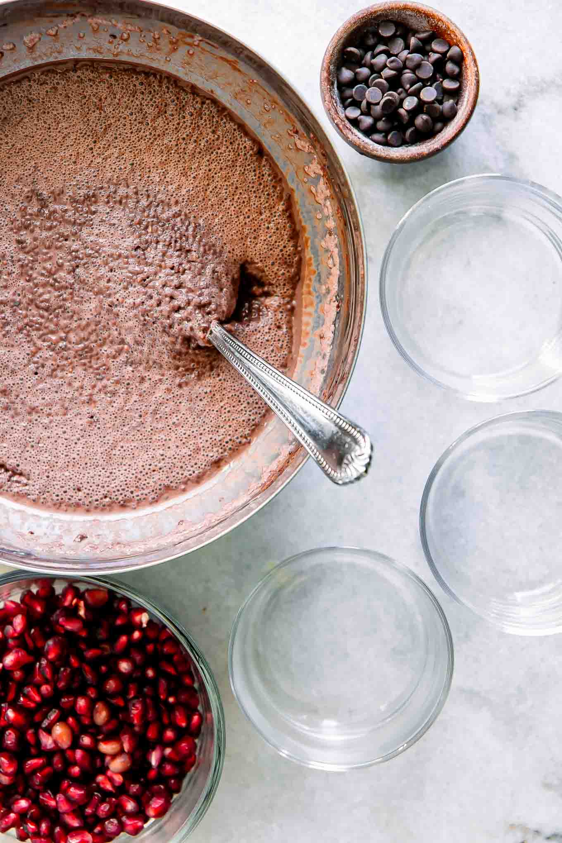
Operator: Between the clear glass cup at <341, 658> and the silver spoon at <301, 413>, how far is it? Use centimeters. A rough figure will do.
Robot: 15 cm
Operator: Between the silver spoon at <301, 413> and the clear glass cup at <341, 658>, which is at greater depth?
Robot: The clear glass cup
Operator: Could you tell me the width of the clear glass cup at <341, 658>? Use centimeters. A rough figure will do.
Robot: 10 cm
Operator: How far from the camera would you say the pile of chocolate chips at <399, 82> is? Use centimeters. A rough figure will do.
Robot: 43 cm
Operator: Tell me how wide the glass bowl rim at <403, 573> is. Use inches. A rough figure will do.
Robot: 4 in
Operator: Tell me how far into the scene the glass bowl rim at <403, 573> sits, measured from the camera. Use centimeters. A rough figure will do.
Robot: 46 cm
